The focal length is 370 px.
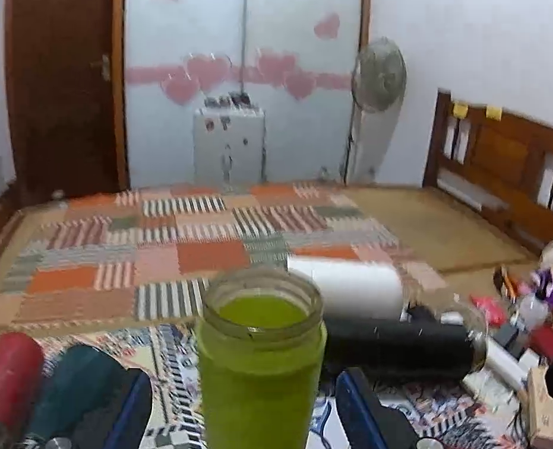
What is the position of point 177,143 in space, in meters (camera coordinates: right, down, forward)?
(-0.584, -0.502, 2.128)

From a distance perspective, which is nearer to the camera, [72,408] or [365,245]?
[72,408]

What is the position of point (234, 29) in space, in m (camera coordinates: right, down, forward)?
(-0.222, -1.179, 1.953)

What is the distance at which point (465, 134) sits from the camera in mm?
1523

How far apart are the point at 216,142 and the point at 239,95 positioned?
320 mm

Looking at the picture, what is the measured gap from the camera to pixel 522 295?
2.827ft

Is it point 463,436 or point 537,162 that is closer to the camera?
point 463,436

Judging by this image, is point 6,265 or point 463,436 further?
point 6,265

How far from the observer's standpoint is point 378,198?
5.018 feet

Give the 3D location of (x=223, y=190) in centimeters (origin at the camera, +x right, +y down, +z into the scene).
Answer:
(-20.7, -13.6, 143.7)

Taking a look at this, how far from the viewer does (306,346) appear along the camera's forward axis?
14.7 centimetres

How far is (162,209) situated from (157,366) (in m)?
0.941

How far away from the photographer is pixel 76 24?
6.784ft

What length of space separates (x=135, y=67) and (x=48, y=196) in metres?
1.334

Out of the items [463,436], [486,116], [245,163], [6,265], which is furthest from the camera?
[245,163]

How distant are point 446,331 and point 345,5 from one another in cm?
235.1

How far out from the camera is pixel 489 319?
76.5 cm

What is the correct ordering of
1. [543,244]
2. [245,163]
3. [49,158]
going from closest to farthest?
[543,244]
[245,163]
[49,158]

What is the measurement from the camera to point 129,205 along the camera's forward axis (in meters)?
1.236

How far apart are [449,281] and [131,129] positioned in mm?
1854

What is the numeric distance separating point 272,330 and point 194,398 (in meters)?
0.219

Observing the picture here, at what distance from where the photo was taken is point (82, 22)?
208.1cm

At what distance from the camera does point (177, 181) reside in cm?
220.8
